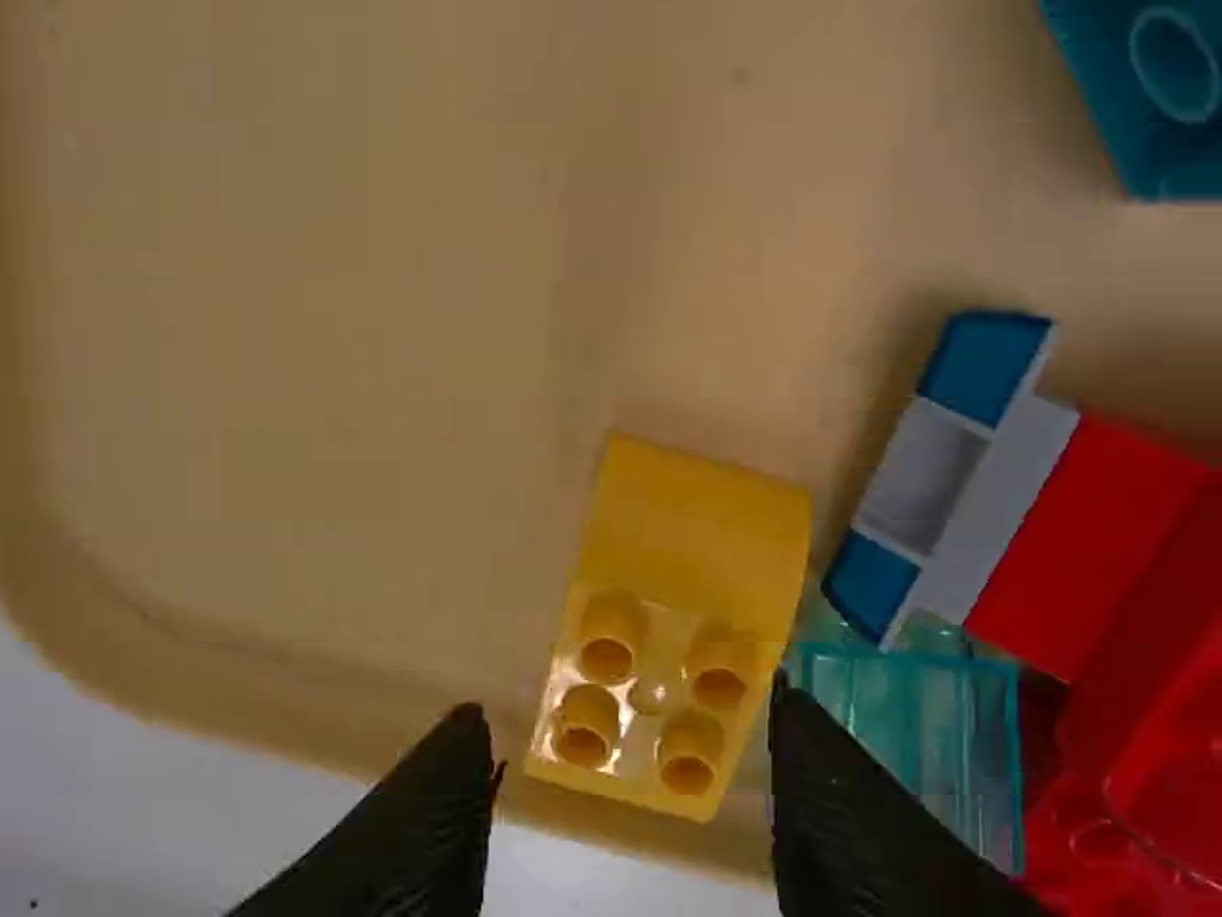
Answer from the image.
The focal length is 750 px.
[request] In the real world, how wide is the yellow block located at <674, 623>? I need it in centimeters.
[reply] 3.2 centimeters
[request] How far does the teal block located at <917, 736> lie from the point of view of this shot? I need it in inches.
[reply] 4.5 inches
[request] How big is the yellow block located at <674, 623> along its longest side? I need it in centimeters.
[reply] 5.6 centimeters
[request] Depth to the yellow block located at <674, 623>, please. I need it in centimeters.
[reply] 10.7 centimeters
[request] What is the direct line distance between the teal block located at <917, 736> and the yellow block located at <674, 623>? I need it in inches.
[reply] 1.7 inches
